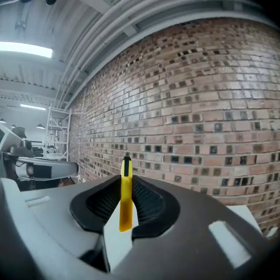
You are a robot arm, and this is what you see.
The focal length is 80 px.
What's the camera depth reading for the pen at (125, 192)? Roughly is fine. 10 cm.
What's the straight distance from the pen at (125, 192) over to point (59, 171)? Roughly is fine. 11 cm.
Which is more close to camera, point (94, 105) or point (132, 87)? Point (132, 87).
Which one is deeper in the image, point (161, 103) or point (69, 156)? Point (69, 156).
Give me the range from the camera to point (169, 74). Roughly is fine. 51 cm.
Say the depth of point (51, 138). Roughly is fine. 146 cm.
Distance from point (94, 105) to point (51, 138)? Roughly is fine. 176 cm.
